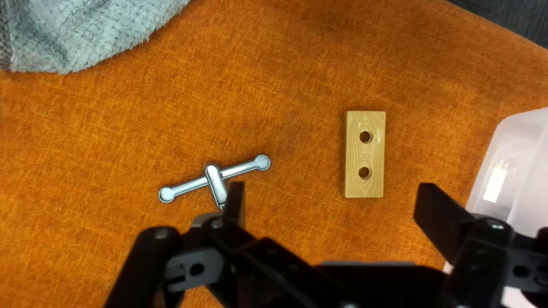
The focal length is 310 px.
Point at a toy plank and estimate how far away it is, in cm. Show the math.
Pixel: (365, 155)
Opposite edges: (364, 197), (365, 110)
Apparent size = sqrt((365 - 364)^2 + (197 - 110)^2) = 87 px
Physical size ≈ 8.8 cm
Depth = focal length * physical size / apparent size = 310 * 8.8 / 87 = 31.4 cm
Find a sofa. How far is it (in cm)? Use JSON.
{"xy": [299, 98], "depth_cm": 32.0}
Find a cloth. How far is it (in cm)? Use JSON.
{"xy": [90, 34], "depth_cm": 28.1}
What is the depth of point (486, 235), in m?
0.11
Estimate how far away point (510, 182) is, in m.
0.26
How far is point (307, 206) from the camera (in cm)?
32.9
